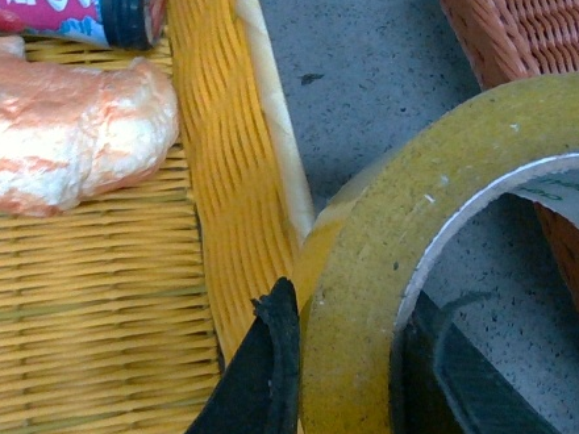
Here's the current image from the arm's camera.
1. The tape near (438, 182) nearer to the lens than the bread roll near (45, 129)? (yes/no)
Yes
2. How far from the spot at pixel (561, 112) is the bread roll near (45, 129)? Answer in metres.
Looks like 0.167 metres.
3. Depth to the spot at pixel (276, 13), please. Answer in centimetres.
About 28.5 centimetres from the camera.
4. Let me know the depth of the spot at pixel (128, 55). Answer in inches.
Somewhere near 9.9 inches.
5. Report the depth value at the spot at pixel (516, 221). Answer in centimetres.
Approximately 26.4 centimetres.
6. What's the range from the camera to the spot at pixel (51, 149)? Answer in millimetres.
186 millimetres.
